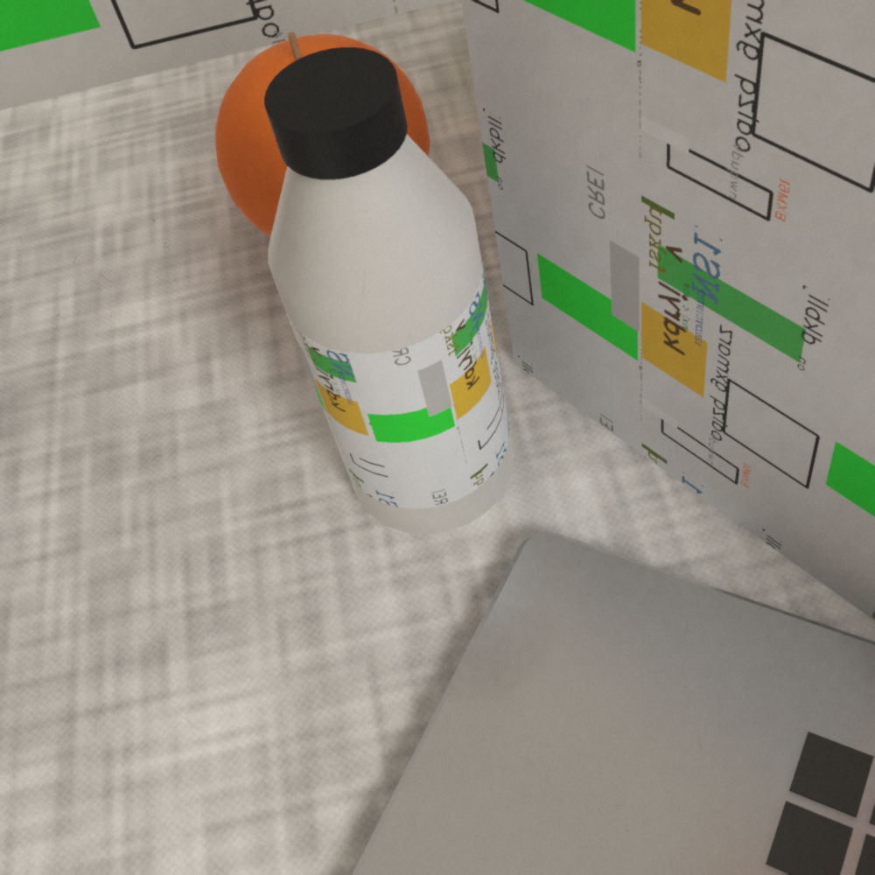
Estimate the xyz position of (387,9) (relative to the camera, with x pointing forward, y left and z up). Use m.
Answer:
(0.855, 0.039, 0.335)

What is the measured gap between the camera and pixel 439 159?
44.6cm

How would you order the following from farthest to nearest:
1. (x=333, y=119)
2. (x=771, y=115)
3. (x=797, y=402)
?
(x=797, y=402)
(x=333, y=119)
(x=771, y=115)

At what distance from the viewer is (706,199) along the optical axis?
24.3cm

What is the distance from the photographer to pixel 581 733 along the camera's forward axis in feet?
0.931

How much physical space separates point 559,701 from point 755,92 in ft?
0.525

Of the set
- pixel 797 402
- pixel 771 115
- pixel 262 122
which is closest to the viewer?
pixel 771 115

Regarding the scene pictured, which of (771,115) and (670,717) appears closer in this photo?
(771,115)

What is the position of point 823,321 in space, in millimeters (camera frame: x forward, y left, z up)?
(239, -84, 25)

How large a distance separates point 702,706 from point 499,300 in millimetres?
170

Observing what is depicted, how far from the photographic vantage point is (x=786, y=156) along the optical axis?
21.6 centimetres

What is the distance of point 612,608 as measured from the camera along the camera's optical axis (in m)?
0.303

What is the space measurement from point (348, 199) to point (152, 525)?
0.515 ft

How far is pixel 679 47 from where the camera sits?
8.64 inches

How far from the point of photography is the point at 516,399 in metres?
0.367

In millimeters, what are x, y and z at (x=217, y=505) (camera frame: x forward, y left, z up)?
(360, 72, -22)

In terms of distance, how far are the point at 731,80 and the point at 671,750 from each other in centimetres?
16.2

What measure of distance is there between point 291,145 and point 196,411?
165mm

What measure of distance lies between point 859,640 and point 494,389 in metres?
0.118

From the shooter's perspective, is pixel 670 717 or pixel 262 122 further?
pixel 262 122

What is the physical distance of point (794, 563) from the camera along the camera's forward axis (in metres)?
0.315

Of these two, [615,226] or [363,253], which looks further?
[615,226]

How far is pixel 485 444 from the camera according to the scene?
0.319 metres
